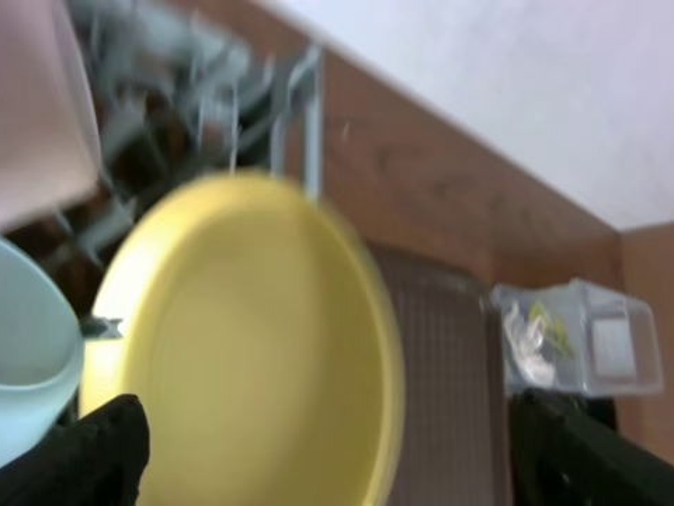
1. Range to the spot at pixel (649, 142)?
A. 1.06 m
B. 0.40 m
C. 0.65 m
C. 0.65 m
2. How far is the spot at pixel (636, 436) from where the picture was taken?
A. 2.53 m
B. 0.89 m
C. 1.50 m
B. 0.89 m
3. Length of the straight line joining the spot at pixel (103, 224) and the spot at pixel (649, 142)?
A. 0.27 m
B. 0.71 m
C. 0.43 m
B. 0.71 m
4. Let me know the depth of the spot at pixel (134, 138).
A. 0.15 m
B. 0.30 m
B. 0.30 m
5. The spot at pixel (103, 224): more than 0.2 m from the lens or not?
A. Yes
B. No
A. Yes
